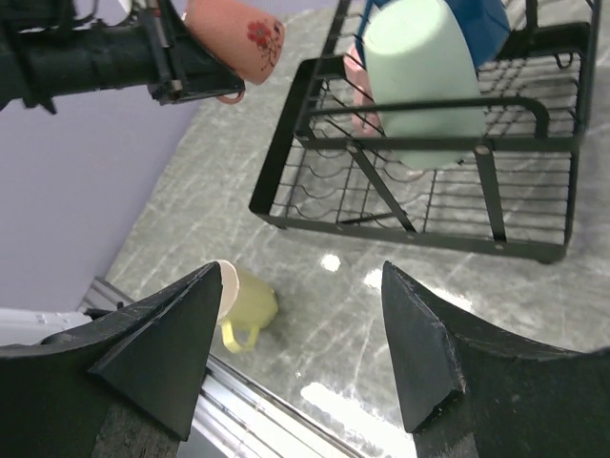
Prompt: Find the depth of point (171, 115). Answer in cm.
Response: Close to 83.0cm.

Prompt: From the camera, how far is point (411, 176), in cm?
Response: 52.2cm, roughly.

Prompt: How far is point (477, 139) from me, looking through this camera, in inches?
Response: Somewhere near 9.5in.

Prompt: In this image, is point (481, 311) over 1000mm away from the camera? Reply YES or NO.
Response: NO

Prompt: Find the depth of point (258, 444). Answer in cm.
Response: That's 48.3cm.

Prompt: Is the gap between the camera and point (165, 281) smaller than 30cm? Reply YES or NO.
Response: NO

